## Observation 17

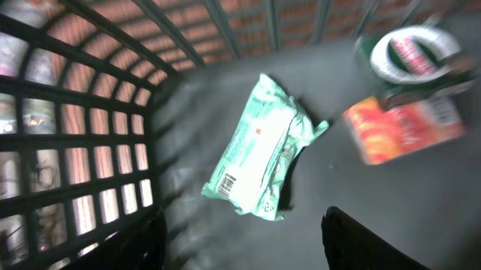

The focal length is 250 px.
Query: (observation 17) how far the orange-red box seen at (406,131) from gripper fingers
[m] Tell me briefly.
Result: About 0.168 m straight-line.
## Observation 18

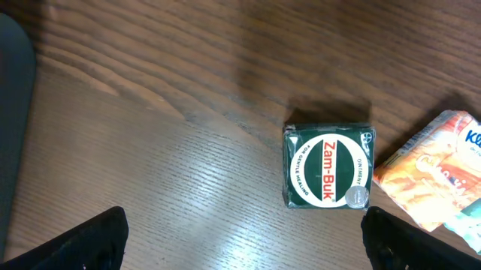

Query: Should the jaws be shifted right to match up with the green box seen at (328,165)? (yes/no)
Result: Yes.
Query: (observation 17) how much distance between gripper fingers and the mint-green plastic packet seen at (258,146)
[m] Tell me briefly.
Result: 0.121 m from the fingertips.
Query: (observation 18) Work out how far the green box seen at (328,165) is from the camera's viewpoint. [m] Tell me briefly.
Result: I'd say 0.174 m.
